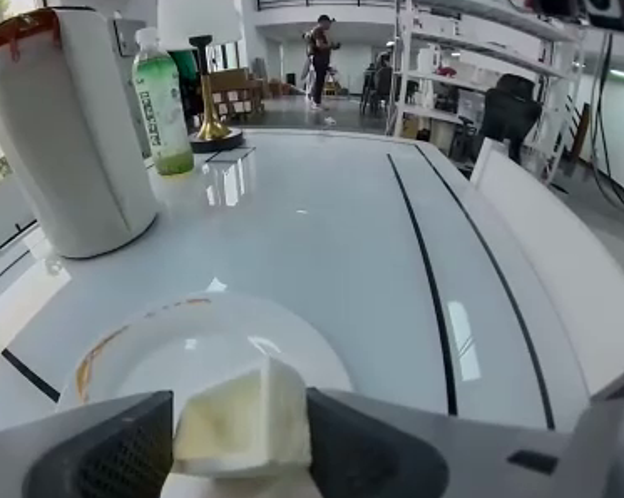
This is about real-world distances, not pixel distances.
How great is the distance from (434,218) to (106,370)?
326 mm

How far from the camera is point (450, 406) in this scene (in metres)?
0.118

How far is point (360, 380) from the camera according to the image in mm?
126

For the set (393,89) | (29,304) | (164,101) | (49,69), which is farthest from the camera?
(393,89)

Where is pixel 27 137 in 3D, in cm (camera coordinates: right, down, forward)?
(-19.5, -9.1, 10.1)

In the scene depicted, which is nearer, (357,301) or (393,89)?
(357,301)

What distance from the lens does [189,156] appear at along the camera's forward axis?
1.179ft

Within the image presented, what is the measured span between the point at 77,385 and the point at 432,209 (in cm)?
36.2

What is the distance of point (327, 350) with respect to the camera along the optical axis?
0.417ft

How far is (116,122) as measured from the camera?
0.159 m

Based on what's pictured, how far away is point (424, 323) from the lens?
6.44 inches

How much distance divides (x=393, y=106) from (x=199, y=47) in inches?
123.66

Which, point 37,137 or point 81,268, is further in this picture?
point 81,268

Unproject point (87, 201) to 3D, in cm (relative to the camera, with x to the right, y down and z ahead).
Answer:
(-18.0, -4.5, 15.3)

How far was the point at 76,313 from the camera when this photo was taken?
0.127 metres

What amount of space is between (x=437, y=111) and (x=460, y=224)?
309.8cm

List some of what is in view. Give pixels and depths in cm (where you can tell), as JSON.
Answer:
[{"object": "pale food cube", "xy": [233, 411]}, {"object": "plate", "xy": [132, 351], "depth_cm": 10.7}]

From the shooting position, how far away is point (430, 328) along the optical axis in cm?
16.1
